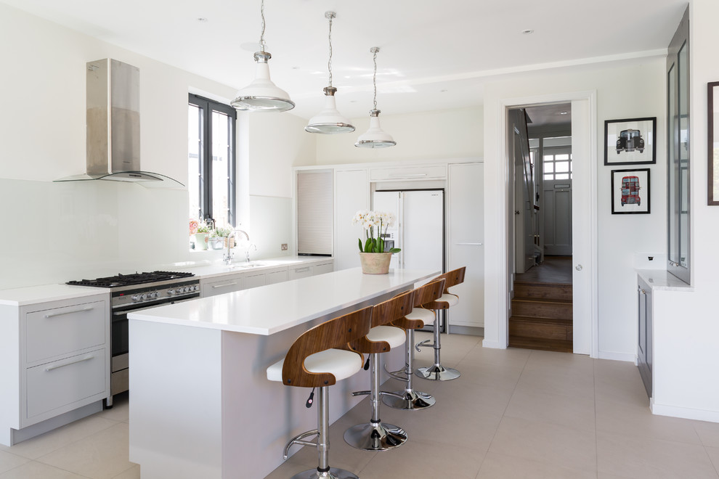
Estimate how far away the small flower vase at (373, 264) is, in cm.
398.0
